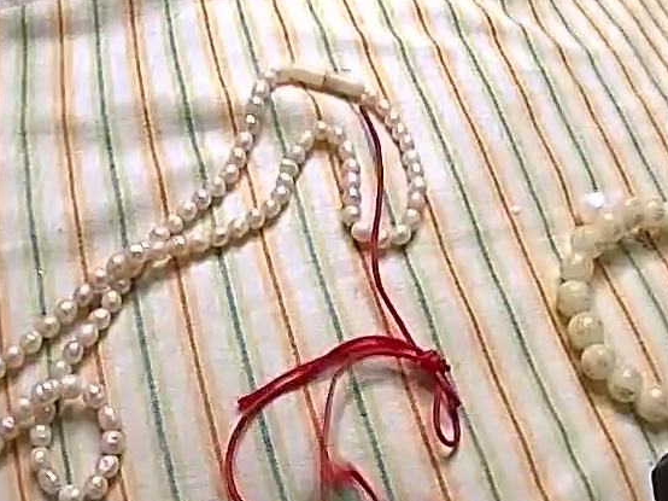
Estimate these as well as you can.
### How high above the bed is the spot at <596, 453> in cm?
0.0 centimetres

